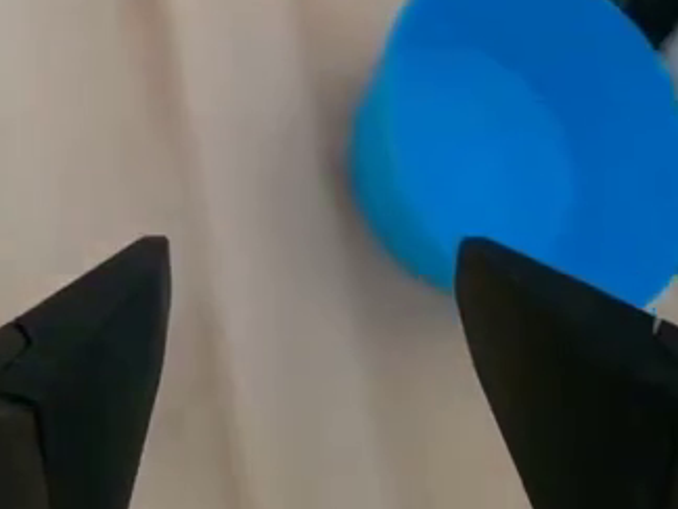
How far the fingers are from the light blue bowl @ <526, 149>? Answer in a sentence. From the fingertips, the distance to the light blue bowl @ <526, 149> comes to 17.2 centimeters.
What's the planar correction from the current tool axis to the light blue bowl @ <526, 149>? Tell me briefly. You'd move 9.0 centimeters to the right and 2.9 centimeters down.
